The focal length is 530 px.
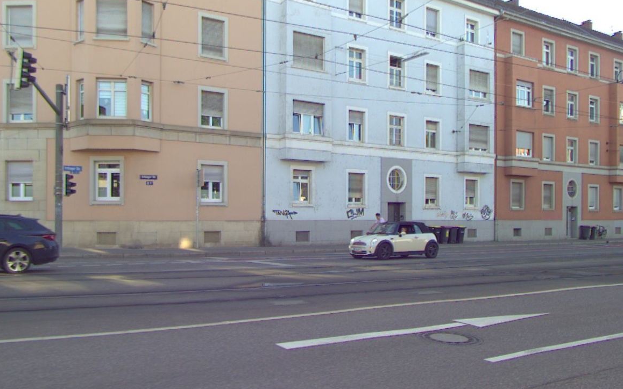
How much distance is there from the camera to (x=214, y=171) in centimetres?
2541

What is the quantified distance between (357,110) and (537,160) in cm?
1682

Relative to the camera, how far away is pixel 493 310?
26.9 feet

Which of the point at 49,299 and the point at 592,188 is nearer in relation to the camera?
the point at 49,299

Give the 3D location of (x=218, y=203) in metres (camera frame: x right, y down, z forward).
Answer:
(-4.51, 0.45, 25.23)

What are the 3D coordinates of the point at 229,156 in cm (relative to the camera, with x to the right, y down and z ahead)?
(-400, -176, 2563)

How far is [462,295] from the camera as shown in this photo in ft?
31.7

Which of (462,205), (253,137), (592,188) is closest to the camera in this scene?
(253,137)

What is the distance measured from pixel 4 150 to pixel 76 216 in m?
4.36

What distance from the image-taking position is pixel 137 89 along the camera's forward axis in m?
22.9

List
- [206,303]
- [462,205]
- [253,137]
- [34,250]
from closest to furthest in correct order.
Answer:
[206,303] < [34,250] < [253,137] < [462,205]

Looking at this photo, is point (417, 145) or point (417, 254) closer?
point (417, 254)

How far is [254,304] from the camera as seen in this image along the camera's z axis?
26.0 feet

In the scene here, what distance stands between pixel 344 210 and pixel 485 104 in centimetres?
1304

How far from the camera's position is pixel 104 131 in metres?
22.2

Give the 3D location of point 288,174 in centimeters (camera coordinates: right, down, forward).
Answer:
(-125, -98, 2756)

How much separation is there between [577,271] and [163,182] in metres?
16.8

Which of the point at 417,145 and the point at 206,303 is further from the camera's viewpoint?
the point at 417,145

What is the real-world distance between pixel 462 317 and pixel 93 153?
64.4 feet

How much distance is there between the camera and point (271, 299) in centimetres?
849

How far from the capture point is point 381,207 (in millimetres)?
31111

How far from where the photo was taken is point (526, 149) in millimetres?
38579

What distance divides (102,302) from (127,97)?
16.4 meters
